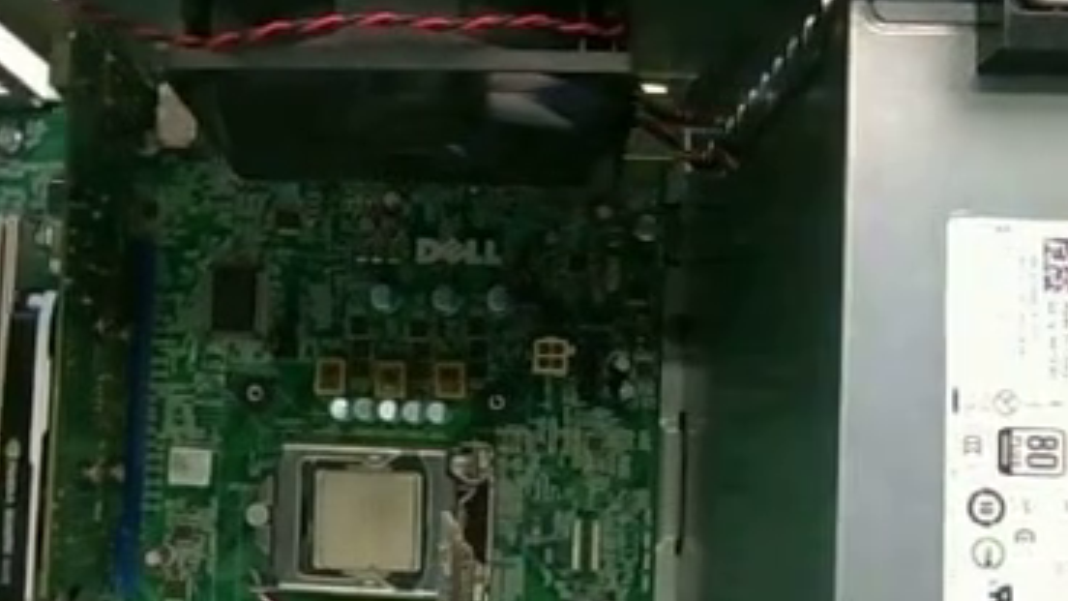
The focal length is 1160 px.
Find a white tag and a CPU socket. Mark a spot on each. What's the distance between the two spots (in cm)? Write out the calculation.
White tag: at (1063, 312), depth ≈ 20.7 cm
CPU socket: at (361, 512), depth ≈ 34.9 cm
Gap across the image ≈ 13.8 cm
Depth gap = 34.9 - 20.7 = 14.2 cm
Distance = √(gap across the image² + depth gap²) = √(13.8² + 14.2²) = 19.8 cm
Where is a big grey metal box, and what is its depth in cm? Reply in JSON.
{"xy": [935, 230], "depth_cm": 20.9}
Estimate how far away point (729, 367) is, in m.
0.300
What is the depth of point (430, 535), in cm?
34.5
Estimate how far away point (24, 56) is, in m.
0.324
